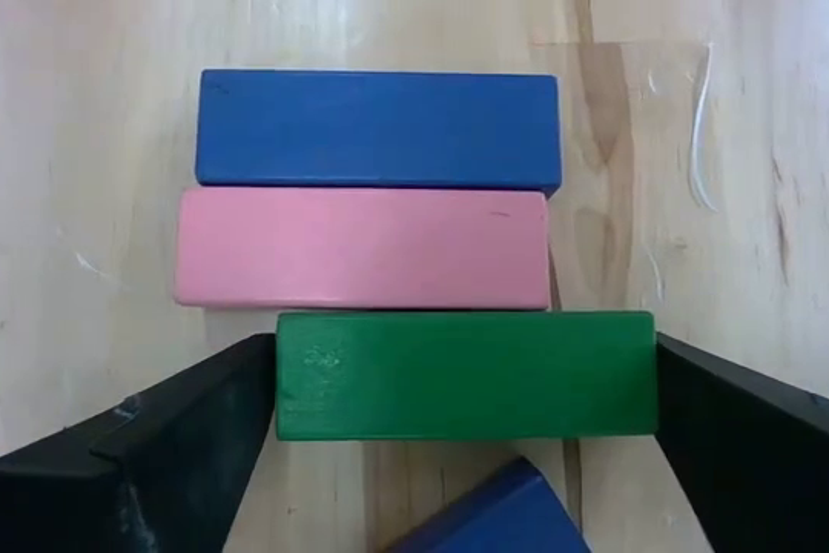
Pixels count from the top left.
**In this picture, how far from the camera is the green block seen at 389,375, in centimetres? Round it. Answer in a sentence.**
The green block seen at 389,375 appears at a camera distance of 9 cm.

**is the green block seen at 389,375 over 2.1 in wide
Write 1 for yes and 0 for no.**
0

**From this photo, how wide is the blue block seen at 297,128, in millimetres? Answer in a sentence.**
The width across the blue block seen at 297,128 works out to 23 mm.

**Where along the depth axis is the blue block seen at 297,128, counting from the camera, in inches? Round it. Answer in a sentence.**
Seen from the camera, the blue block seen at 297,128 lies at a depth of 4 in.

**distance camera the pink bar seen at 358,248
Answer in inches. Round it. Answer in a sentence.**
The range from the camera to the pink bar seen at 358,248 is 4 in.

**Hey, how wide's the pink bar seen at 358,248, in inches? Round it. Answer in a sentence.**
In reality, the pink bar seen at 358,248 is 1 in wide.

